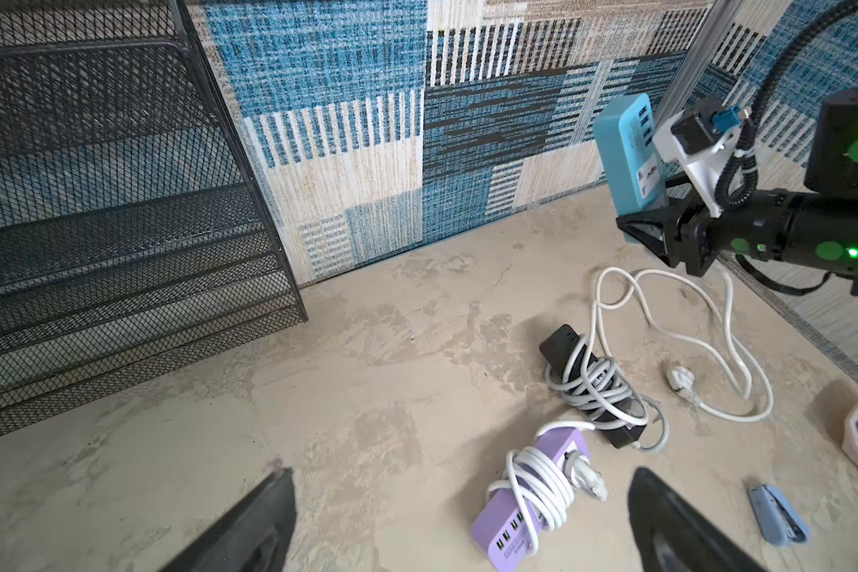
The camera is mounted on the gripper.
**If the items were numbered upward starting from the bottom of the picture, which of the purple power strip at pixel 501,535 or the black adapter at pixel 561,342 gets the larger number?**
the black adapter

**Where would you grab the black adapter at pixel 561,342, its right or left side, to pull it out toward the nearest side edge of the image?**
right

